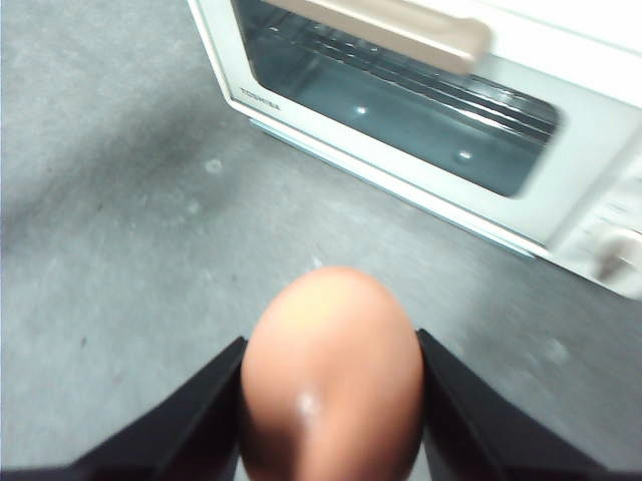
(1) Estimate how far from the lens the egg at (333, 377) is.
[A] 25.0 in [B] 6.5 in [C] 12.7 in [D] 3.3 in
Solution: [D] 3.3 in
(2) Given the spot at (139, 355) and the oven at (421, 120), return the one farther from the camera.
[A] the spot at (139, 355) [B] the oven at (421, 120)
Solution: [B] the oven at (421, 120)
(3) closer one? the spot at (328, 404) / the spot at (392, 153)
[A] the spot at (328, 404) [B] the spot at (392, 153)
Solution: [A] the spot at (328, 404)
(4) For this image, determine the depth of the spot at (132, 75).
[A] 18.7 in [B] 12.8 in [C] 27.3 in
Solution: [A] 18.7 in
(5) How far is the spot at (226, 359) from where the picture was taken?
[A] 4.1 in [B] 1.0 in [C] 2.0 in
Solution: [A] 4.1 in
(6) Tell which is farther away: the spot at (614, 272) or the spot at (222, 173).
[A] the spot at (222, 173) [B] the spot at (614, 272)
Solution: [A] the spot at (222, 173)
